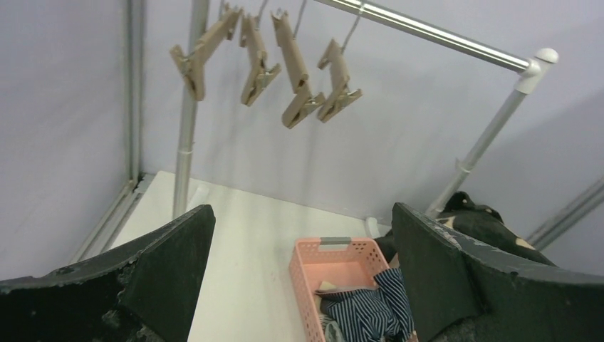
Between the surface at (55,169) and the surface at (345,191), how far is it? A rough figure will do.
Answer:
0.63 m
How far from the camera would you say the surface at (379,249) is? A rough figure will do.
Answer:
0.76 m
Work out how far the surface at (195,72) is from the camera's viewpoint. A rough figure will do.
Answer:
0.32 m
How far away from the viewer does the surface at (375,288) sit? A rough figure will do.
Answer:
0.61 m
Tell me the distance from the camera to the surface at (483,115). A rough figure will do.
Answer:
0.72 m
Let me know the depth of the surface at (149,132). A rough figure will do.
Answer:
0.74 m
If I'm looking through this camera, how far away is the surface at (345,191)? A rough figure will do.
Answer:
0.86 m
Looking at this photo, what's the depth of the surface at (55,169)? A rough figure will do.
Answer:
0.48 m
